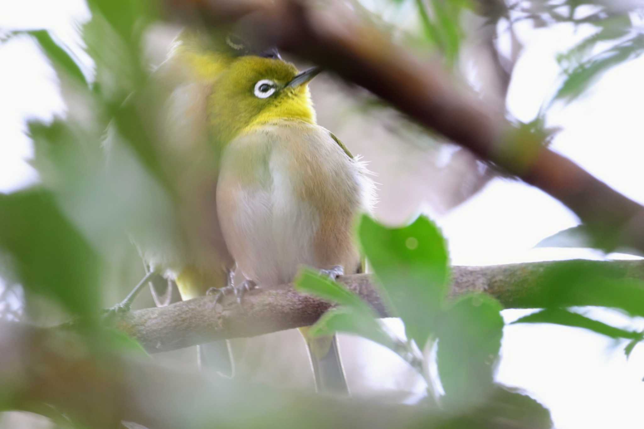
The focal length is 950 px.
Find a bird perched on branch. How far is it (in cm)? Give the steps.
Position in the image: (256, 185)
Endpoints: (227, 38), (317, 388)
Size in the image = √((317 - 227)² + (388 - 38)²) = 361 px
Actual size ≈ 10.2 cm
Depth = focal length × actual size / size in the image = 950 × 10.2 / 361 = 26.8 cm
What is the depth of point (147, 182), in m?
0.124
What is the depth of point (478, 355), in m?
0.136
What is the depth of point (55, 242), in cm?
12.0
